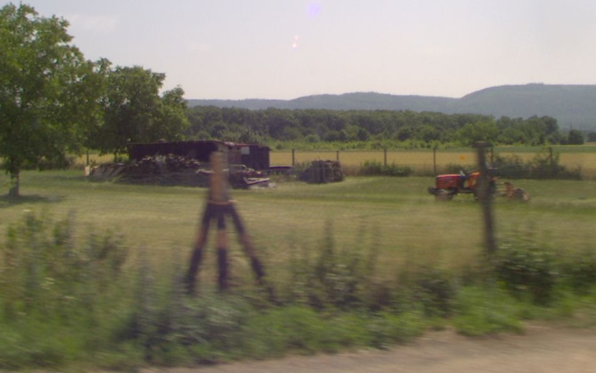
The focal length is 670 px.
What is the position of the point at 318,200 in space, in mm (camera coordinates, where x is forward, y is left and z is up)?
(27559, -772, -534)

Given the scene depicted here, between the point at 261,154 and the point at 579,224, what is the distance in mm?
25062

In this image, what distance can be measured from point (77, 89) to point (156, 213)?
10.8m

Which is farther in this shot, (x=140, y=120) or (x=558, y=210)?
(x=140, y=120)

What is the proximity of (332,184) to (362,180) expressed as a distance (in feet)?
12.5

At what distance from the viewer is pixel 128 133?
47.7 metres

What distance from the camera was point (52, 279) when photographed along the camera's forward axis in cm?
604

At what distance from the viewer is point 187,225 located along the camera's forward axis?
19969mm

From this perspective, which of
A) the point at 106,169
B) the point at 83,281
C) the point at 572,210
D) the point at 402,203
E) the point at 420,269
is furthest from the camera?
the point at 106,169

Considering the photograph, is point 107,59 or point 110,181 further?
point 110,181

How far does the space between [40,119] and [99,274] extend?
2425 centimetres

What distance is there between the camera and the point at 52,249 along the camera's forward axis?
7.28 metres

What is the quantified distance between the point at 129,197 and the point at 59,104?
5648 mm

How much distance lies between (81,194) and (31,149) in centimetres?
345

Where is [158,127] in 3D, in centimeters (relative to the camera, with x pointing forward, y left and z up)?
(4743, 1009, 408)

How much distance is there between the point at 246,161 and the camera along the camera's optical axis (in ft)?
134

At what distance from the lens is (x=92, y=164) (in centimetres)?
5936

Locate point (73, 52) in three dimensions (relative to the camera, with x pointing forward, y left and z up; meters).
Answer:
(29.15, 10.07, 5.73)

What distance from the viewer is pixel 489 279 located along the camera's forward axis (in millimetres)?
8459

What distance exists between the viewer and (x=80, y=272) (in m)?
7.43

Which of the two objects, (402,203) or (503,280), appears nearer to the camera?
(503,280)

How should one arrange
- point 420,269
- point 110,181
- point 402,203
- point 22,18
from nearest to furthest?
1. point 420,269
2. point 402,203
3. point 22,18
4. point 110,181

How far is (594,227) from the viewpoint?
1925 cm
